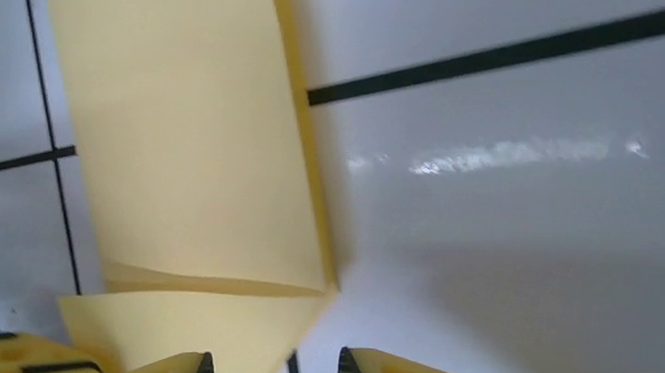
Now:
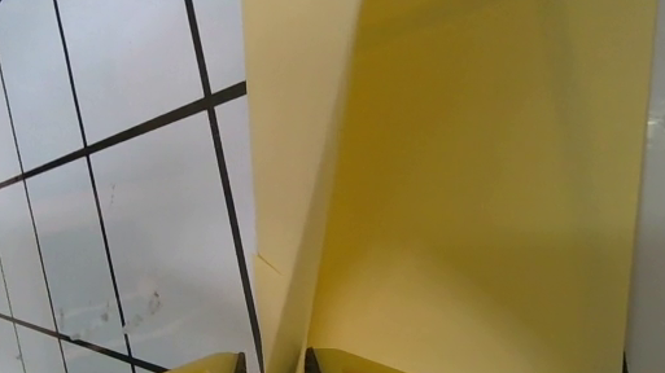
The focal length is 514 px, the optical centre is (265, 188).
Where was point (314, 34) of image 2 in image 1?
[122, 121]
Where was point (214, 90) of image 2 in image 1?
[58, 146]
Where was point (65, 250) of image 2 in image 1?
out of view
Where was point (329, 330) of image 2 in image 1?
[133, 343]
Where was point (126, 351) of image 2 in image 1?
out of view
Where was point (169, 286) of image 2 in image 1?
[23, 301]
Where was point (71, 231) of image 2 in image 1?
out of view
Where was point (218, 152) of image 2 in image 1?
[61, 195]
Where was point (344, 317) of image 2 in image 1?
[141, 333]
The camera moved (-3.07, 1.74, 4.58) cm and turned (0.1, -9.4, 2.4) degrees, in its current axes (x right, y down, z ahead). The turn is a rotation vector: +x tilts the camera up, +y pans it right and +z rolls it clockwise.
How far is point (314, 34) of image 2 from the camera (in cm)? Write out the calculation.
Same point in image 1: (122, 121)
Lens distortion: small
With the camera's turn undone = (122, 121) rotated by (-0.1, 9.4, -2.4) degrees = (207, 128)
Parallax in x = 207 − 314 = -107 px
Pixels from centre = 207 − 265 = -58 px
Depth = (focal length × move right − pixels from centre × move ahead) ÷ parallax = (514 × (-3.07) − (-58) × 4.58) ÷ (-107) = (-1577.98 − (-265.64)) ÷ (-107) = -1312.34 ÷ (-107) = 12.3 cm
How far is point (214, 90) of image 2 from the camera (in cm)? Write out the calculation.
Same point in image 1: (58, 146)
Lens distortion: small
With the camera's turn undone = (58, 146) rotated by (-0.1, 9.4, -2.4) degrees = (149, 156)
Parallax in y = 156 − 90 = 66 px
Pixels from centre = 156 − 188 = -32 px
Depth = (focal length × move down − pixels from centre × move ahead) ÷ parallax = (514 × 1.74 − (-32) × 4.58) ÷ 66 = (894.36 − (-146.56)) ÷ 66 = 1040.92 ÷ 66 = 15.8 cm
